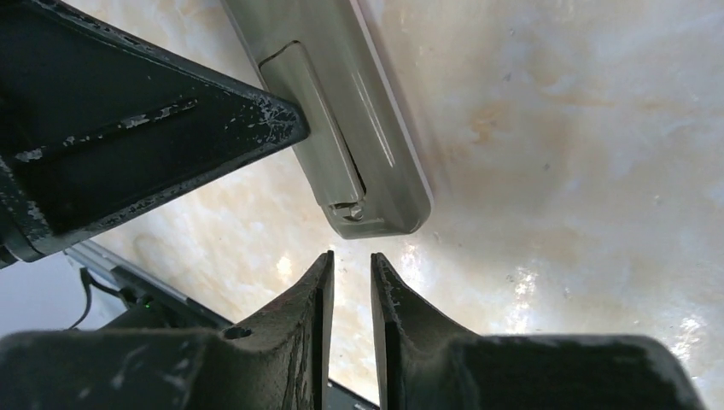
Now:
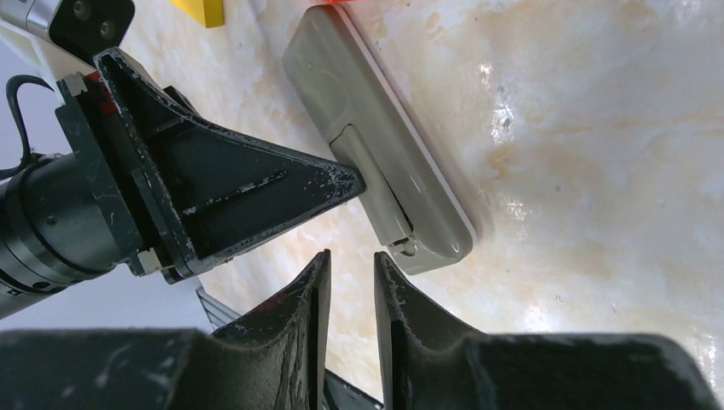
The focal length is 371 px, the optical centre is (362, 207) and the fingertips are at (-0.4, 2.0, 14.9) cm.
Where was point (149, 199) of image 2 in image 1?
out of view
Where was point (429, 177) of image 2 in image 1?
[392, 129]
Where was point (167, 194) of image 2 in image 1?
out of view
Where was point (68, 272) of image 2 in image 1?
out of view
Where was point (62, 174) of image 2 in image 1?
out of view
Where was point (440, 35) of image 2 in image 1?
out of view
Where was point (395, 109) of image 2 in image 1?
[361, 31]
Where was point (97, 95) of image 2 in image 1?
out of view
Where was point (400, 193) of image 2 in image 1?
[355, 145]
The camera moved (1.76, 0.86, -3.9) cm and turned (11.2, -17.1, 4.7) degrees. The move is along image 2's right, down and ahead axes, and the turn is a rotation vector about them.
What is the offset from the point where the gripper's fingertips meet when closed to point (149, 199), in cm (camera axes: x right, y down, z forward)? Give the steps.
Match in image 1: out of view, so can't triangulate
Depth ≈ 14.9 cm
Right of the camera = (x - centre x) * depth / focal length = (149 - 362) * 14.9 / 371 = -8.6 cm
Down from the camera = (y - centre y) * depth / focal length = (199 - 207) * 14.9 / 371 = -0.3 cm
Offset = (right, down, depth) - fingertips = (-8.6, -0.3, 14.9) - (-0.4, 2.0, 14.9) = (-8.2, -2.3, 0.0) cm
Would closing now pinch that exact spot? no
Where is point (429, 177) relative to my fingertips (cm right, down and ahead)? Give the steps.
Match in image 1: (392, 129)
Lens distortion: small
Without the rotation = (392, 129) rotated by (-11.2, 17.1, -4.7) degrees = (504, 193)
Shift in x = 504 - 429 = 75 px
Pixels from centre = 504 - 362 = 142 px
Depth = (focal length * move right - pixels from centre * move ahead) / shift = (371 * 1.76 - 142 * (-3.9)) / 75 = (652.96 - (-553.8)) / 75 = 1206.76 / 75 = 16.1 cm
Right of the camera = (x - centre x) * depth / focal length = (429 - 362) * 16.1 / 371 = 2.9 cm
Down from the camera = (y - centre y) * depth / focal length = (177 - 207) * 16.1 / 371 = -1.3 cm
Offset = (right, down, depth) - fingertips = (2.9, -1.3, 16.1) - (-0.4, 2.0, 14.9) = (3.3, -3.3, 1.2) cm
Would closing now pinch that exact spot? no
